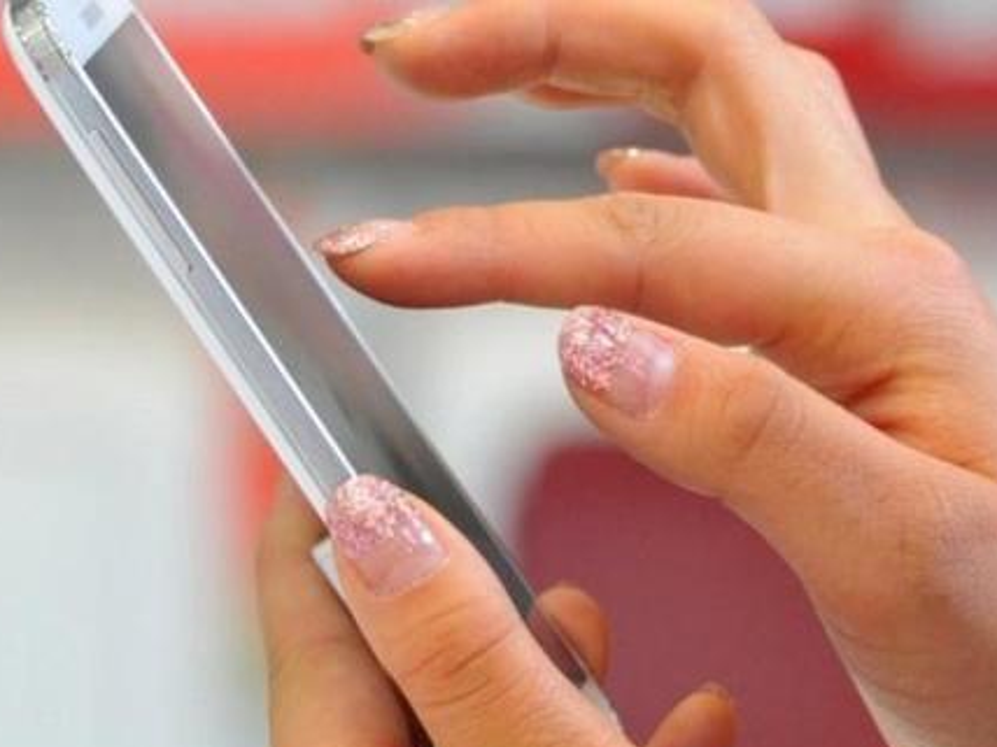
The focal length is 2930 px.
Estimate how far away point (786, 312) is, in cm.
41.5
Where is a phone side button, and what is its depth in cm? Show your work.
Position in the image: (138, 205)
Edge pixels: (87, 131), (185, 273)
Span in the image = √((185 − 87)² + (273 − 131)²) = 173 px
Actual span ≈ 2.2 cm
Distance from the camera = focal length × actual span / span in the image = 2930 × 2.2 / 173 = 37.3 cm
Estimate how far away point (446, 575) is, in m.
0.376
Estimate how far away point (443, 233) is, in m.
0.415
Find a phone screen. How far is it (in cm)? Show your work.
Position in the image: (276, 287)
Edge pixels: (108, 40), (522, 608)
Span in the image = √((522 − 108)² + (608 − 40)²) = 703 px
Actual span ≈ 9.8 cm
Distance from the camera = focal length × actual span / span in the image = 2930 × 9.8 / 703 = 40.8 cm
